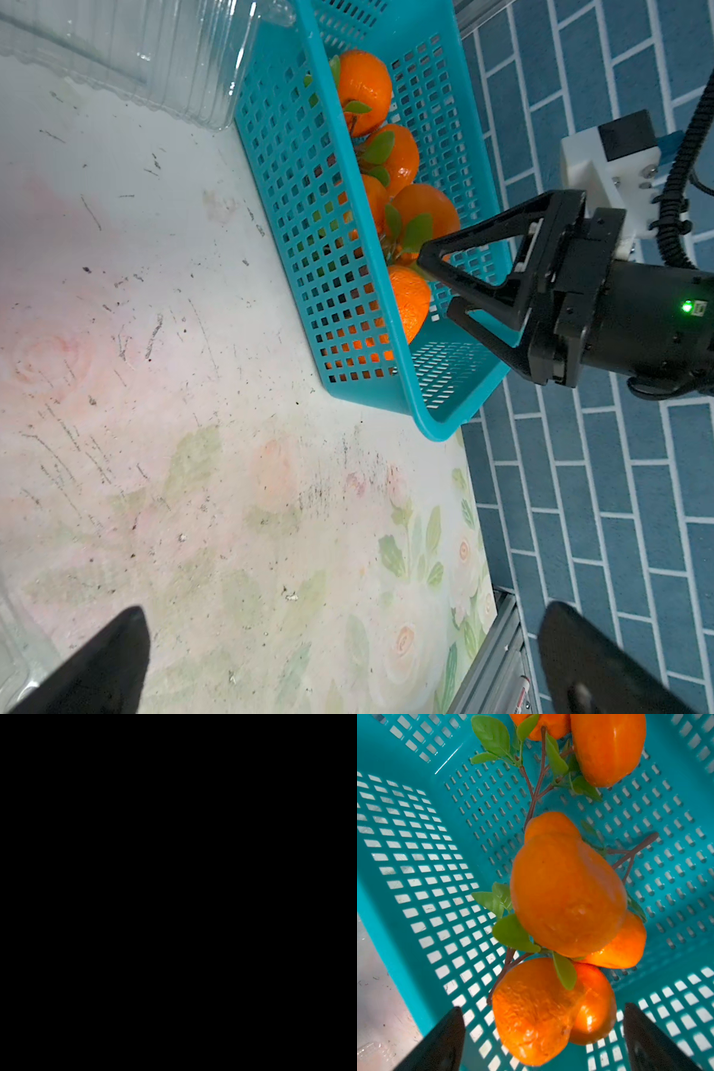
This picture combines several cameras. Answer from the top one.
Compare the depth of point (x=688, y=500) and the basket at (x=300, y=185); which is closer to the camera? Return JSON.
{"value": "basket at (x=300, y=185)"}

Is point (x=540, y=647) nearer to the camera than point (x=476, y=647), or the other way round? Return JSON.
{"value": "point (x=540, y=647)"}

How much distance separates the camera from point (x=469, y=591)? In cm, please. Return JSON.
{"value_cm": 49.4}

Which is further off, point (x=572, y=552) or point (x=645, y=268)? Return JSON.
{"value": "point (x=572, y=552)"}

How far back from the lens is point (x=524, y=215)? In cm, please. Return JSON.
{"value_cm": 20.5}

